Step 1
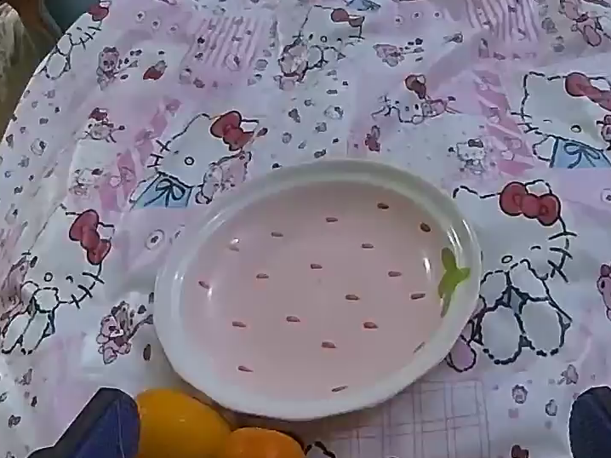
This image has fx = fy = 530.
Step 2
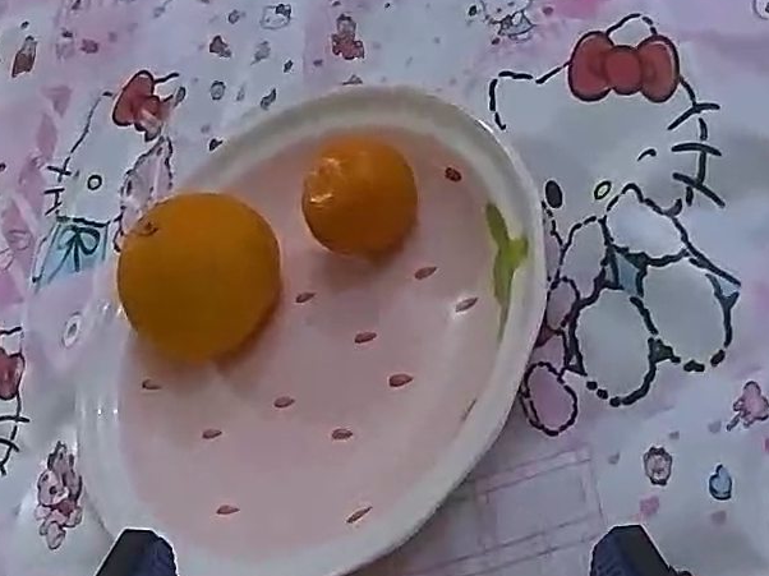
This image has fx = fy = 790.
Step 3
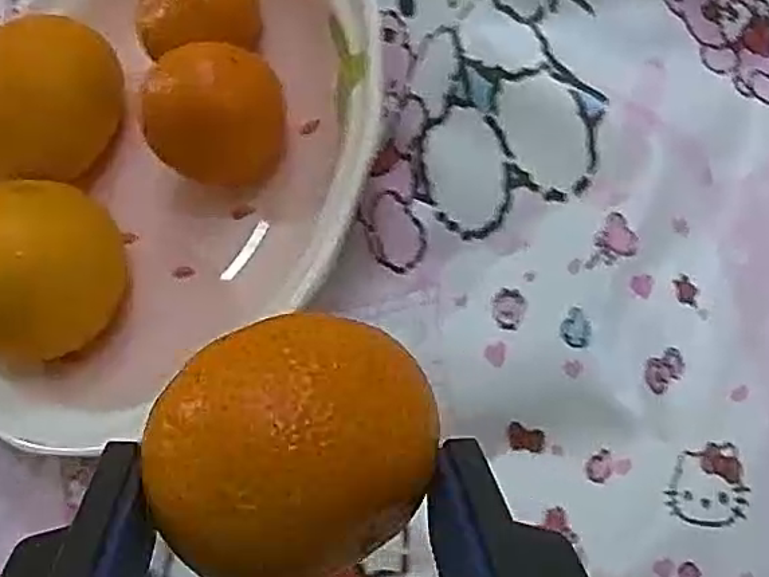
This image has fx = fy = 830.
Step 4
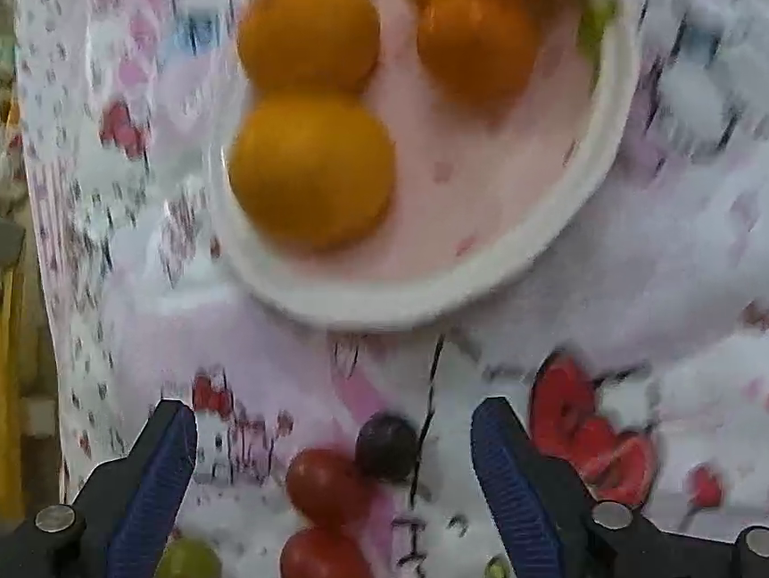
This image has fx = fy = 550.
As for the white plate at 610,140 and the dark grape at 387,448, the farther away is the dark grape.
